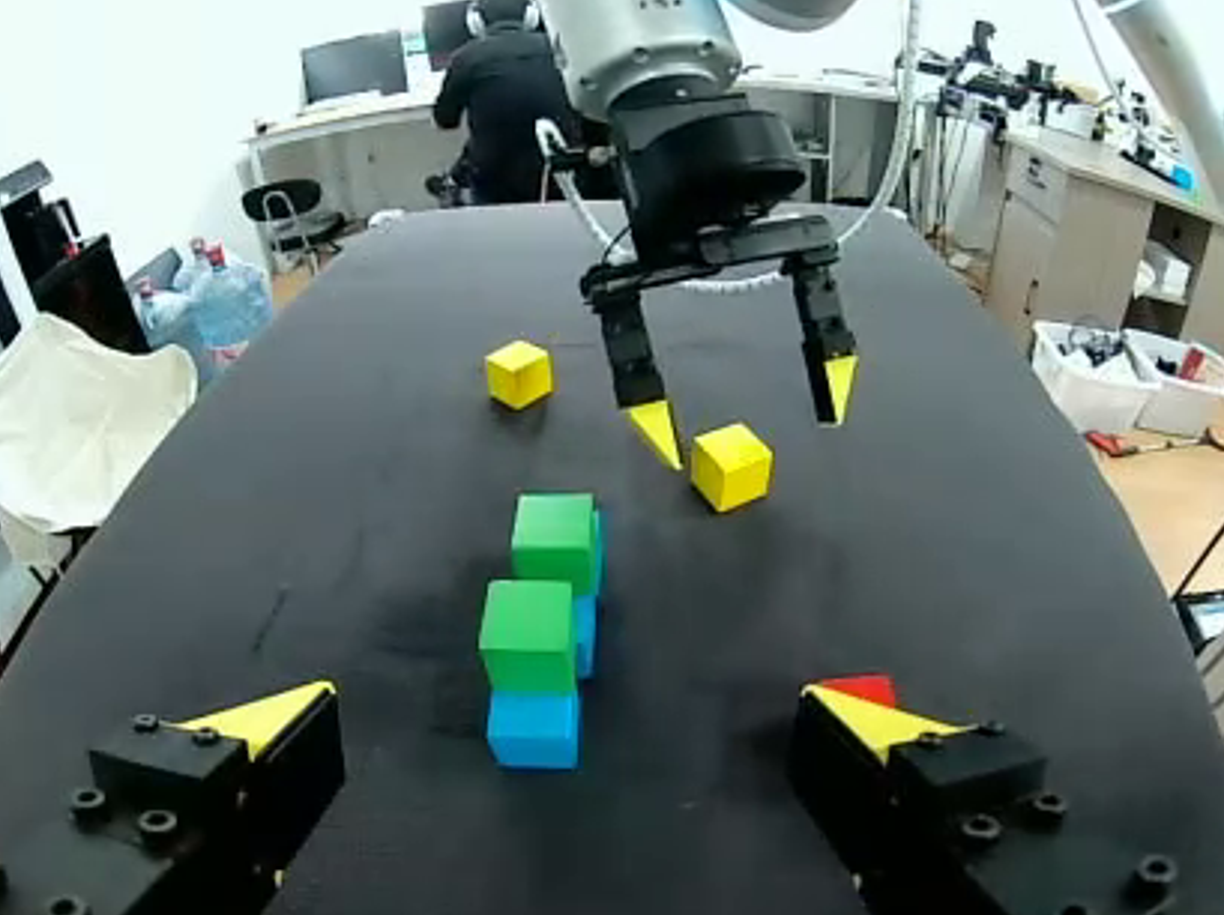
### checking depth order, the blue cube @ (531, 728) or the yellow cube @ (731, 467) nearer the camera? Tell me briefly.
The blue cube is closer.

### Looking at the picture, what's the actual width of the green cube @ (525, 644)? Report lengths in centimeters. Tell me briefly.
The green cube @ (525, 644): about 3.2 centimetres.

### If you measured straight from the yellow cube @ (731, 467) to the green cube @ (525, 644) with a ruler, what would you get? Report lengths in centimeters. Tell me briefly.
15.2 centimetres

